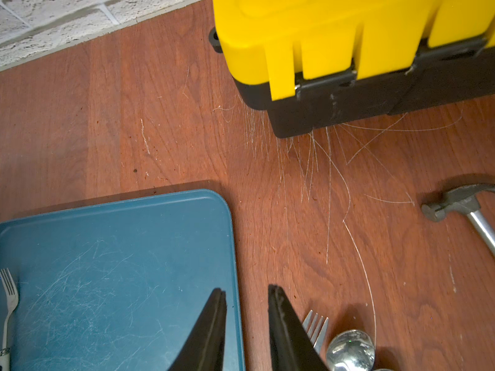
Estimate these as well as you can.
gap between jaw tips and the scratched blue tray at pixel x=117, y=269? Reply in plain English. Distance from the fingertips to the scratched blue tray: 236 mm.
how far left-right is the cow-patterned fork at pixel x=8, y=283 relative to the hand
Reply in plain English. The arm's lateral step to align the jaws with the cow-patterned fork at pixel x=8, y=283 is 331 mm left.
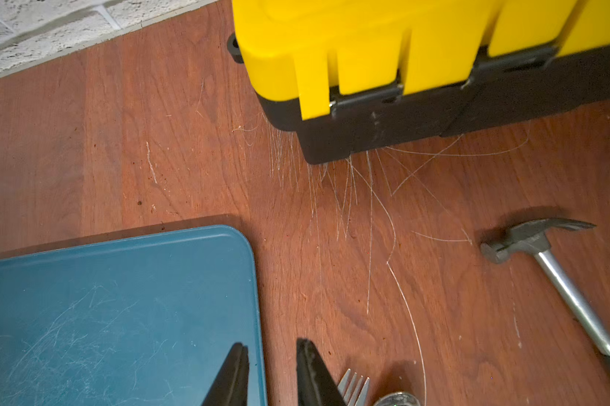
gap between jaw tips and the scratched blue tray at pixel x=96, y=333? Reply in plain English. Distance from the fingertips to the scratched blue tray: 258 mm.
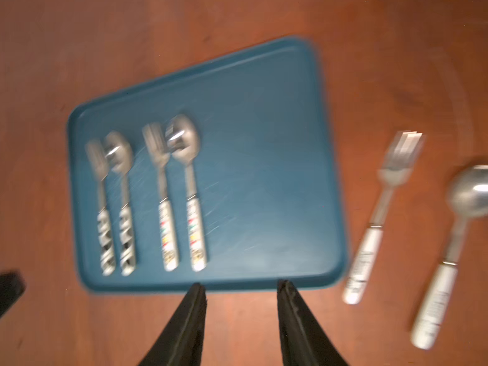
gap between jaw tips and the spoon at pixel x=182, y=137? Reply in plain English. Distance from the fingertips to the spoon at pixel x=182, y=137: 232 mm.
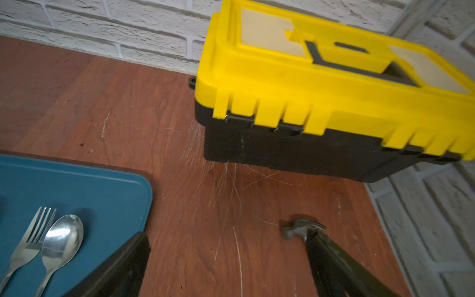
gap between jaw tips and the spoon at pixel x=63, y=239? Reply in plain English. Distance from the fingertips to the spoon: 207 mm.
